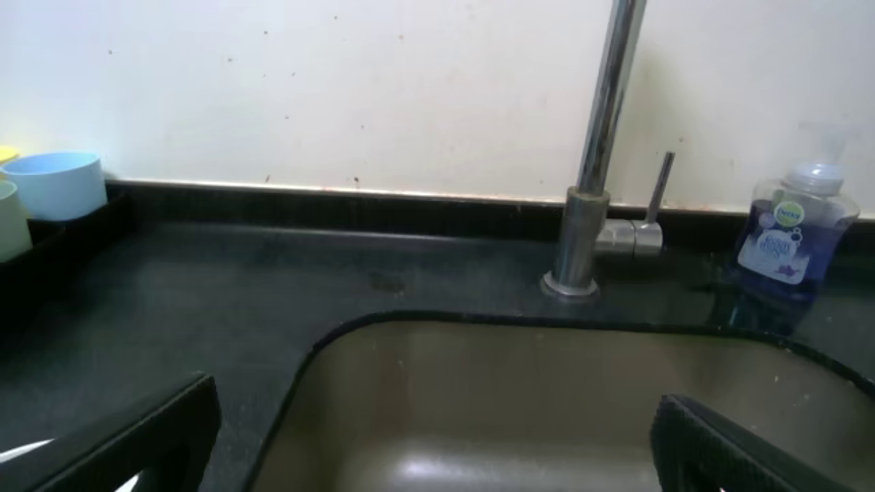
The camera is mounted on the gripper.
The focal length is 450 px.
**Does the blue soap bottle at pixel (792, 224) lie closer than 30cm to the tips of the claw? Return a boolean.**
false

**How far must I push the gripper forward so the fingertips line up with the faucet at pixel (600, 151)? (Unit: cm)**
about 28cm

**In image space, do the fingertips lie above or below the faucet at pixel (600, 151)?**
below

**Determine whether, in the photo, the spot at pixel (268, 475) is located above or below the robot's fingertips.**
below

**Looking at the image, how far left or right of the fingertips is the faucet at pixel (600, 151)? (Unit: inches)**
right by 4in

